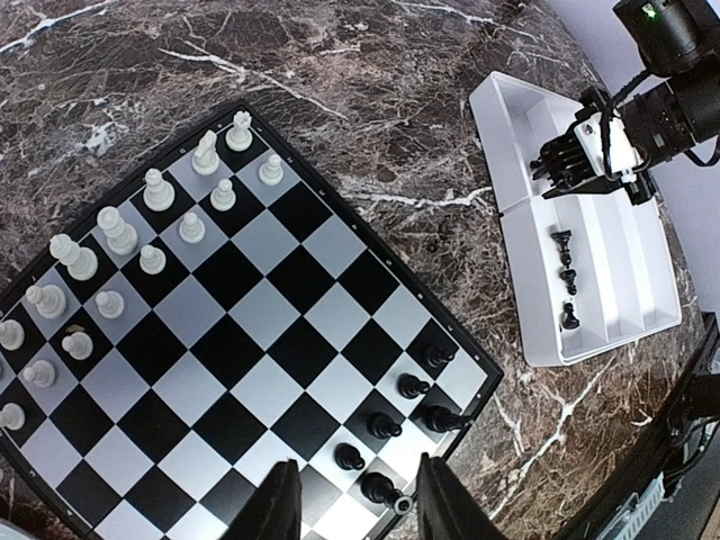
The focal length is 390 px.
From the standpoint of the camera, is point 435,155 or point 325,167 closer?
point 325,167

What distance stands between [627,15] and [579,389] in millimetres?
326

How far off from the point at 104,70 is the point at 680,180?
0.793m

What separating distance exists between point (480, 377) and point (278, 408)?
14.6cm

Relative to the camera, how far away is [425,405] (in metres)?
0.244

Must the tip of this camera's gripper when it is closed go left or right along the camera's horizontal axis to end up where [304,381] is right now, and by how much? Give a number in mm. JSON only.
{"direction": "left", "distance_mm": 30}

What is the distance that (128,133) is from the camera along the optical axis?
23.5 centimetres

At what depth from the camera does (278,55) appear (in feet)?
0.954

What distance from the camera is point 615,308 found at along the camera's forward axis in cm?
35.1

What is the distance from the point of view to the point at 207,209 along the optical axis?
0.741 feet

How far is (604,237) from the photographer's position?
0.369m

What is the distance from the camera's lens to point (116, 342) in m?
0.190

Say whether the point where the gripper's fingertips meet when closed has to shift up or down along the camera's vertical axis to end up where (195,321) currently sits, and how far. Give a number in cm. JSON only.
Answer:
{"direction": "up", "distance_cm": 2.5}

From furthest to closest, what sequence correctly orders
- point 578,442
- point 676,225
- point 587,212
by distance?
point 676,225 > point 587,212 > point 578,442

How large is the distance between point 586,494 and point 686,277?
40.7 centimetres

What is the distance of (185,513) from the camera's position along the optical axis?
0.179m

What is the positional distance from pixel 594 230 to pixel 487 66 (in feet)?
0.724

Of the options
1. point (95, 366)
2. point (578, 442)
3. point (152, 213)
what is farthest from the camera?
point (578, 442)

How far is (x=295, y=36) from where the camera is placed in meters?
0.302

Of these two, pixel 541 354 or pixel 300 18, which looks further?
pixel 300 18

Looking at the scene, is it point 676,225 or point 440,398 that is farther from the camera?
point 676,225

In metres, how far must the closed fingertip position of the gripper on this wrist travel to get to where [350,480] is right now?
0.144

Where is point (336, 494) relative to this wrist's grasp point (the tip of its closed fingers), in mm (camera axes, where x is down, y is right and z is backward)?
(83, -11, -118)

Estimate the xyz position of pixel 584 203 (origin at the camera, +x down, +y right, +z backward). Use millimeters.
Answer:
(-77, 263, -375)

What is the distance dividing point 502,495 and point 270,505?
27.7cm

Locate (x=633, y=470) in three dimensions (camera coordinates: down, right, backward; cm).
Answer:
(23.4, 33.3, -32.5)

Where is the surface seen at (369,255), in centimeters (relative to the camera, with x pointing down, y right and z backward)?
(-1.0, 1.3, -25.6)
